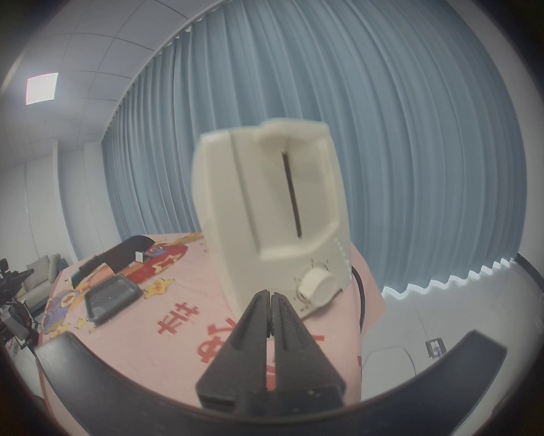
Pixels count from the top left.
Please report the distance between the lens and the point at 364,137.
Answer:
0.663 meters
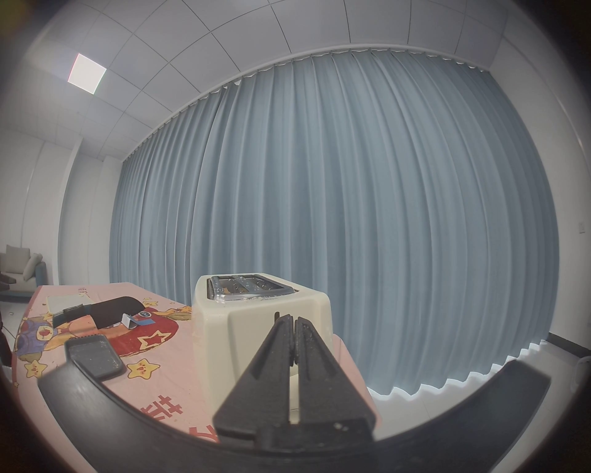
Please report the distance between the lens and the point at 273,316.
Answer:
0.114 meters
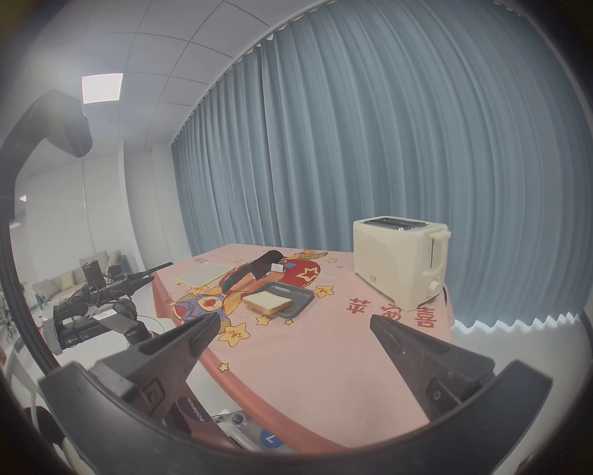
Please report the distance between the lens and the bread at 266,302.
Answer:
0.346 meters
